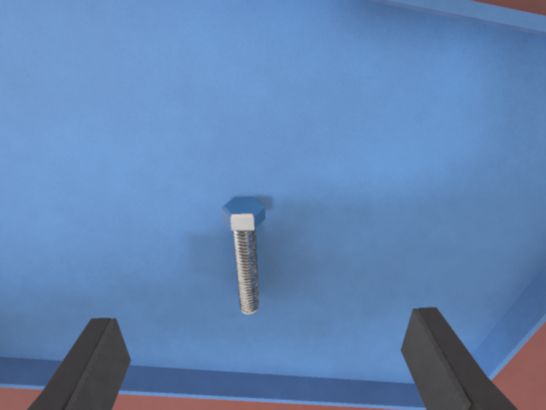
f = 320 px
- Which of the two, the spot at pixel x=302, y=226 or the spot at pixel x=82, y=64, is further from the camera?
- The spot at pixel x=302, y=226
- When you look at this photo, can you tell me which of the two, the spot at pixel x=4, y=253 or the spot at pixel x=156, y=20, is positioned farther away from the camera that took it?
- The spot at pixel x=4, y=253
- How far off is the spot at pixel x=343, y=342 from the spot at pixel x=156, y=20 in cm?
- About 18.7 cm
- Please give distance of the bolt at pixel x=243, y=221 from the tray at pixel x=294, y=124. [cm]
- About 4.2 cm
